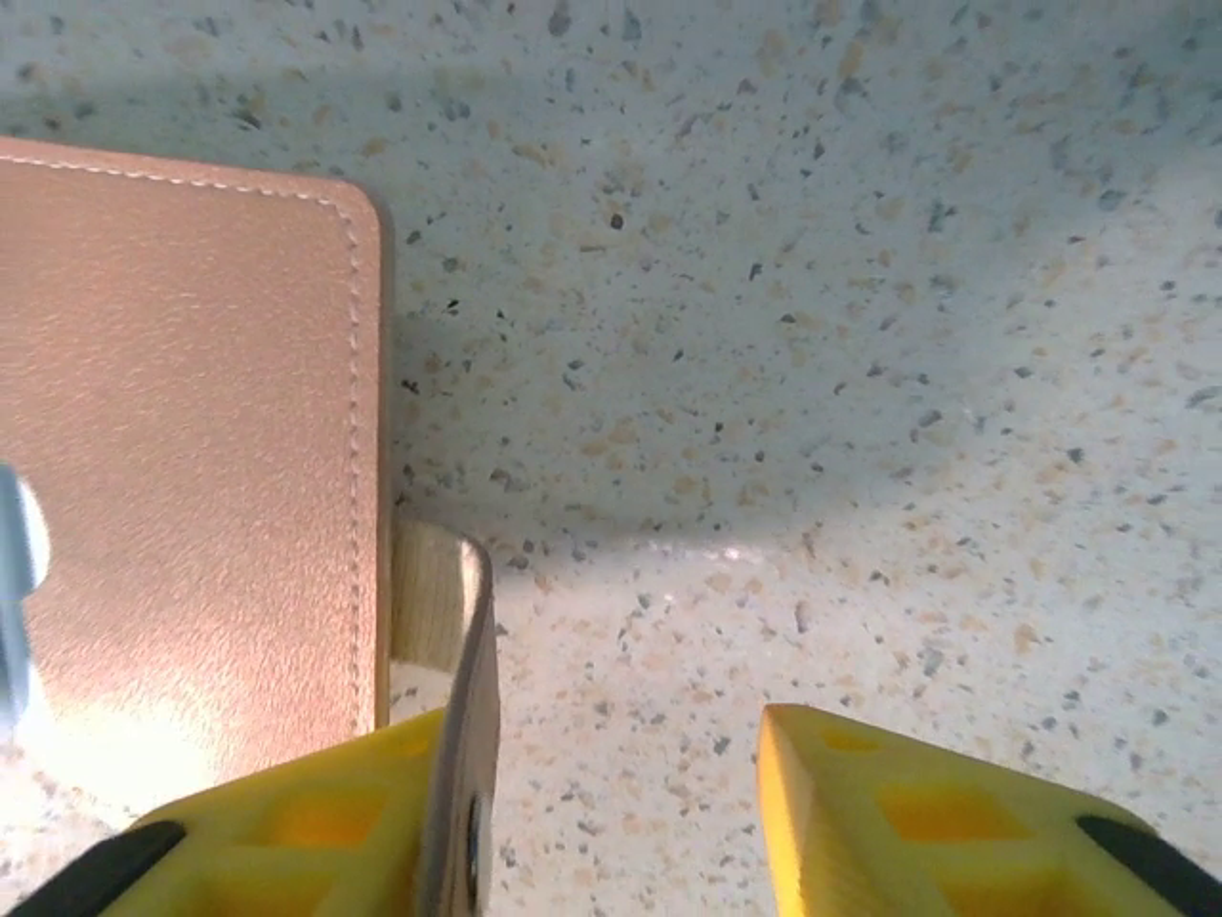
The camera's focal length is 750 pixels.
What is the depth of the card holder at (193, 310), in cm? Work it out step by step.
Physical size ≈ 5.2 cm
Opposite edges: (20, 474), (382, 474)
Apparent size = 382 - 20 = 362 px
Distance from the camera = focal length * physical size / apparent size = 750 * 5.2 / 362 = 10.8 cm
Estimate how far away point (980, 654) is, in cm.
13.5
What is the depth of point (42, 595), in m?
0.112
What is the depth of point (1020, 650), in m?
0.135
